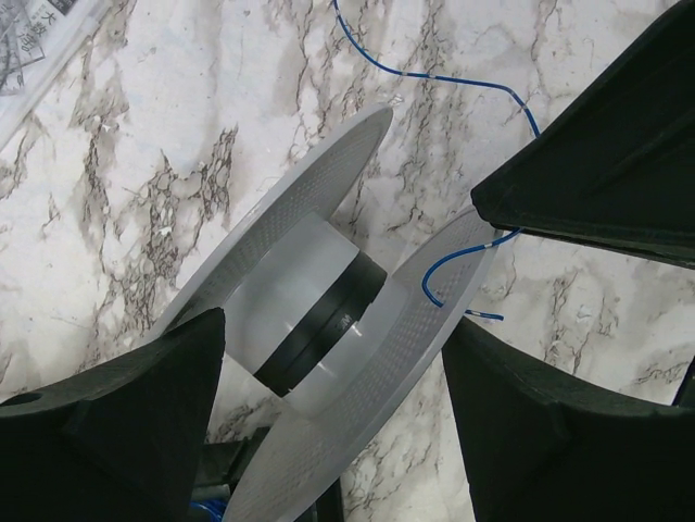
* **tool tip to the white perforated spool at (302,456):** 1.9 inches
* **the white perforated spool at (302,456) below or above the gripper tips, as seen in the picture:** below
